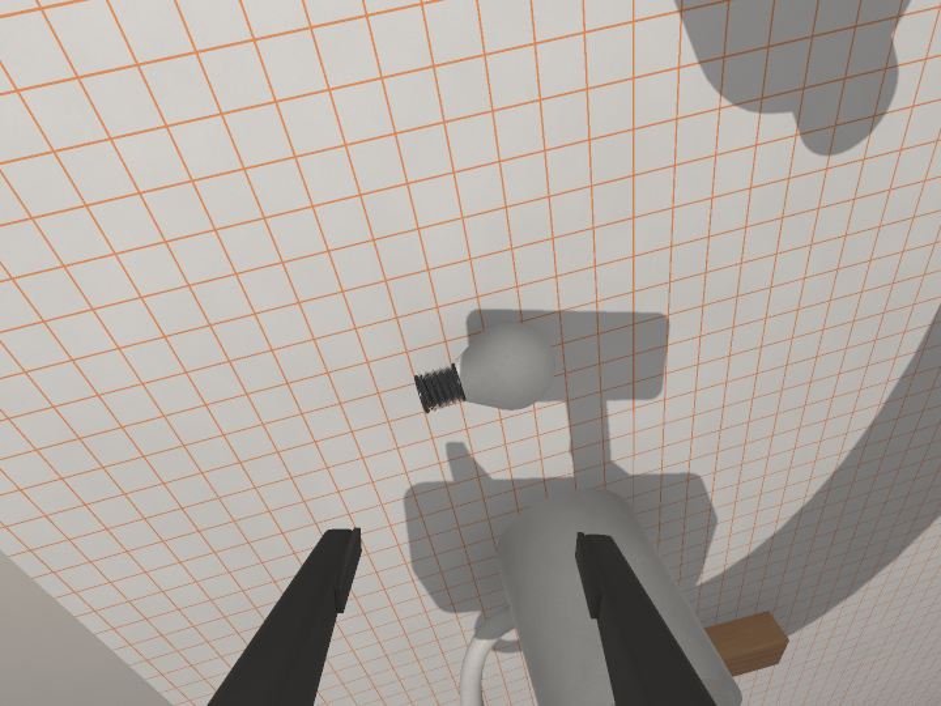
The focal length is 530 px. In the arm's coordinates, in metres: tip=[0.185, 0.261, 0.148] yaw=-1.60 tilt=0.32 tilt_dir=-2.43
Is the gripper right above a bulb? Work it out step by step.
Bulb: at (494, 370)
Where the gripper would land: (411, 310)
Gap right in the picture ≈ 0.022 m
Gap up in the picture ≈ -0.009 m
Picture right, in the arm's axes = (cos(yaw), sin(yaw)) = (cos(-1.60), sin(-1.60)) = (-0.029, -1.000)
Picture up, in the arm's axes = (-sin(yaw), cos(yaw)) = (1.000, -0.029)
Move = gap right * picture right + gap up * picture up = 0.022 * (-0.029, -1.000) + (-0.009) * (1.000, -0.029) = (-0.010, -0.022) m
Target = tip + move = (0.185, 0.261) + (-0.010, -0.022) = (0.175, 0.239) m
Distance to move = sqrt((-0.010)^2 + (-0.022)^2) = 0.024 m
Lined up (within 0.02 m)? 0.024 >= 0.02, so no
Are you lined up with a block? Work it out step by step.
Block: at (749, 642)
Where the gripper would land: (411, 310)
Gap right in the picture ≈ 0.197 m
Gap up in the picture ≈ -0.242 m
Picture right, in the arm's axes = (cos(yaw), sin(yaw)) = (cos(-1.60), sin(-1.60)) = (-0.029, -1.000)
Picture up, in the arm's axes = (-sin(yaw), cos(yaw)) = (1.000, -0.029)
Move = gap right * picture right + gap up * picture up = 0.197 * (-0.029, -1.000) + (-0.242) * (1.000, -0.029) = (-0.248, -0.190) m
Target = tip + move = (0.185, 0.261) + (-0.248, -0.190) = (-0.063, 0.071) m
Distance to move = sqrt((-0.248)^2 + (-0.190)^2) = 0.312 m
Lined up (within 0.02 m)? 0.312 >= 0.02, so no
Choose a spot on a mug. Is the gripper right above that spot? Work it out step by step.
Mug: at (562, 607)
Where the gripper would land: (411, 310)
Gap right in the picture ≈ 0.048 m
Gap up in the picture ≈ -0.106 m
Picture right, in the arm's axes = (cos(yaw), sin(yaw)) = (cos(-1.60), sin(-1.60)) = (-0.029, -1.000)
Picture up, in the arm's axes = (-sin(yaw), cos(yaw)) = (1.000, -0.029)
Move = gap right * picture right + gap up * picture up = 0.048 * (-0.029, -1.000) + (-0.106) * (1.000, -0.029) = (-0.107, -0.045) m
Target = tip + move = (0.185, 0.261) + (-0.107, -0.045) = (0.078, 0.216) m
Distance to move = sqrt((-0.107)^2 + (-0.045)^2) = 0.116 m
Lined up (within 0.02 m)? 0.116 >= 0.02, so no
